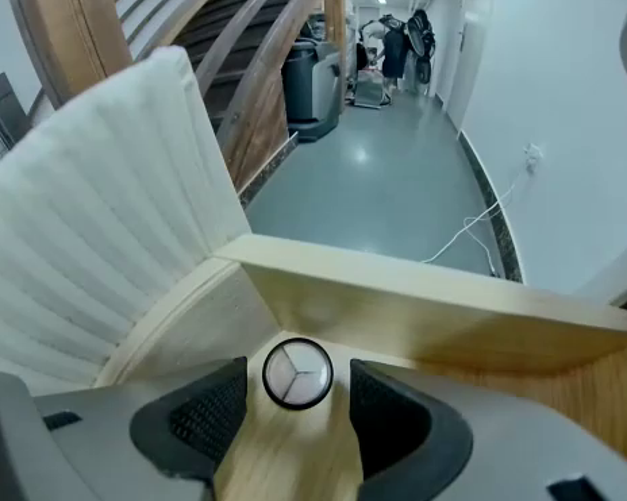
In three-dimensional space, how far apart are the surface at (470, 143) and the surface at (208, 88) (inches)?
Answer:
Approx. 73 inches.
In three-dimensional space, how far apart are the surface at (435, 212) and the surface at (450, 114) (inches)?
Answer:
Approx. 72 inches.
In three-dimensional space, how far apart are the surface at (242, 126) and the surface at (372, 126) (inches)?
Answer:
Approx. 52 inches.
